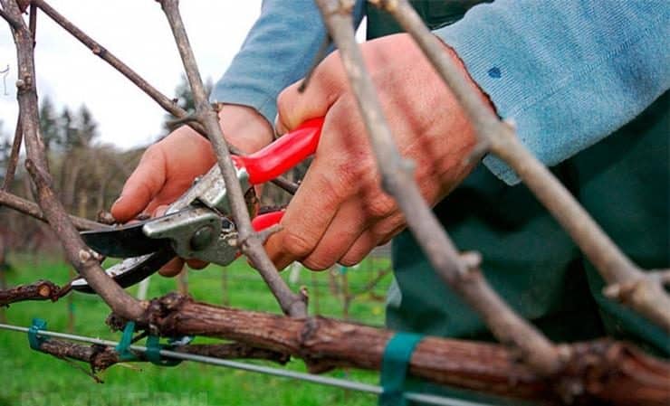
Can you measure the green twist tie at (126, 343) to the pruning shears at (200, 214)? approximately 11.9 centimeters
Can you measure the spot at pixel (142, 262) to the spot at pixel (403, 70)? approximately 21.3 centimeters
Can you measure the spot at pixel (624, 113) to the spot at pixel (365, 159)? approximately 14.7 centimeters
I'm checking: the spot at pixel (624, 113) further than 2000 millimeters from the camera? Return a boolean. false
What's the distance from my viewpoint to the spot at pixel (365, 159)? approximately 64.6 centimeters
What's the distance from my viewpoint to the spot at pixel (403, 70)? approximately 63.6 centimeters
